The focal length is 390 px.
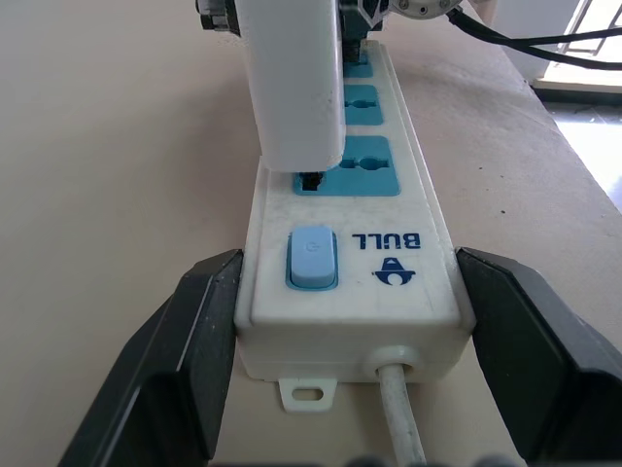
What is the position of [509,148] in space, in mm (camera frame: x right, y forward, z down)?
(98, 188, -43)

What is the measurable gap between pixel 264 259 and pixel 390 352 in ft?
0.125

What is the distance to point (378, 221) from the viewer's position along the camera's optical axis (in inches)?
4.24

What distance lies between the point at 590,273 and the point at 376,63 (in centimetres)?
13.1

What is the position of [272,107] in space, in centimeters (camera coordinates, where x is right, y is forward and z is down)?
(-0.9, 9.2, -3.1)

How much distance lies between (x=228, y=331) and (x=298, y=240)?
0.093 ft

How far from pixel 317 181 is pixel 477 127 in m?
0.123

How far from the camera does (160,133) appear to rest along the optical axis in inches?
7.19

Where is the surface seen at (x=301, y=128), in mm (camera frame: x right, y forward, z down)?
(-2, 98, -27)

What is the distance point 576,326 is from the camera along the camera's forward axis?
0.064 meters

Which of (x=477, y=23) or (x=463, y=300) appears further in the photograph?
(x=477, y=23)

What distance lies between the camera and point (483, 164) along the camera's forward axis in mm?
176

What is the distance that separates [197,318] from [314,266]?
0.033 metres

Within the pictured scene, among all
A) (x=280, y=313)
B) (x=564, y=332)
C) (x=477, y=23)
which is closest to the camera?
(x=564, y=332)

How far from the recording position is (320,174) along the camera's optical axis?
0.120 meters

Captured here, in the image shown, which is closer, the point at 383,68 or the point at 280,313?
the point at 280,313

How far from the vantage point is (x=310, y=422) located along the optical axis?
9.8cm

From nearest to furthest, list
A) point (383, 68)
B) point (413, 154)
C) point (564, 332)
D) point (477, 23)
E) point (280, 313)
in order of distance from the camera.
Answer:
point (564, 332), point (280, 313), point (413, 154), point (383, 68), point (477, 23)

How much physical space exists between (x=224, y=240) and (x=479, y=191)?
10.8 cm

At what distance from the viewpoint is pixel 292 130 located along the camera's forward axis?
0.323 feet

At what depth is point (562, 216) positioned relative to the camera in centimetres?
15.4

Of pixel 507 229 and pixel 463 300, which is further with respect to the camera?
pixel 507 229

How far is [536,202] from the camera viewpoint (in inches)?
6.26
